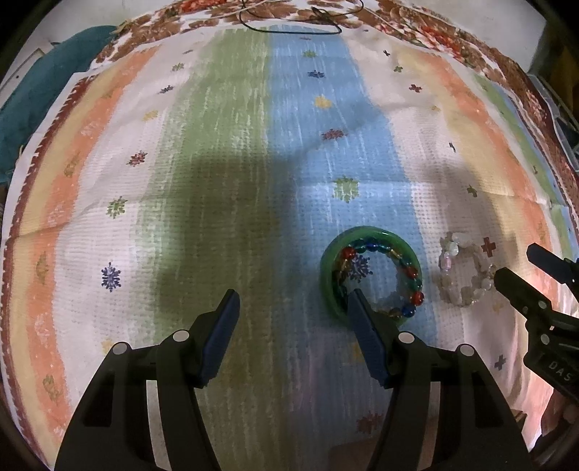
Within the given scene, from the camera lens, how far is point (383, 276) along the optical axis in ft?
0.470

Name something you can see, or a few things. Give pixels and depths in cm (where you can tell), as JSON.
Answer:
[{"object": "green bangle", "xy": [368, 230]}, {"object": "striped woven cloth", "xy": [224, 152], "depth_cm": 16.9}, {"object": "black cord", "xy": [290, 32]}]

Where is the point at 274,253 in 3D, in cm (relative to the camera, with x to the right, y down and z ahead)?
(-1.2, 0.9, 14.5)

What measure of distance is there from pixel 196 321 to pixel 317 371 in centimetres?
8.3

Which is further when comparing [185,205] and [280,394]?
[185,205]

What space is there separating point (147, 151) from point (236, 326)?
6.93 inches

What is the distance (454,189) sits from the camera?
0.167 m

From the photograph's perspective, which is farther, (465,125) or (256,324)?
(465,125)

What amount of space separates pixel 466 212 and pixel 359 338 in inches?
6.39

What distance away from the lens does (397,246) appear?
14.8 centimetres

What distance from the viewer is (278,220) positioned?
153 mm

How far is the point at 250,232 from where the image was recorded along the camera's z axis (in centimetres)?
14.9

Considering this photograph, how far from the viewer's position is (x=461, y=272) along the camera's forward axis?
143mm

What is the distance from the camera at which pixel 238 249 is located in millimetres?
145

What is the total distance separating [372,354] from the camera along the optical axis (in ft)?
0.255

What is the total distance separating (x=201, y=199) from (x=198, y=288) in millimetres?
65

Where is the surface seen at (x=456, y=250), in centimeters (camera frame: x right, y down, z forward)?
(13.5, 0.9, 14.9)
